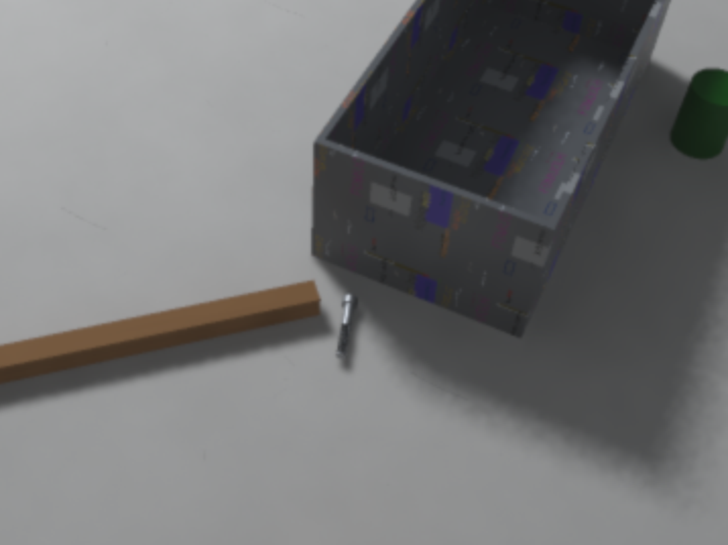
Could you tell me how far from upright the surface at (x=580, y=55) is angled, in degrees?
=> 90°
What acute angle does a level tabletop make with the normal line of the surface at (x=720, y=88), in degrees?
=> 90°
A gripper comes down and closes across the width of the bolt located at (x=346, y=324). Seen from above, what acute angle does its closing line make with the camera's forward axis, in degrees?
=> 83°
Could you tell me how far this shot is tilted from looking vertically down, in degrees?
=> 39°
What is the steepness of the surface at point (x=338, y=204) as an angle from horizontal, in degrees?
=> 90°
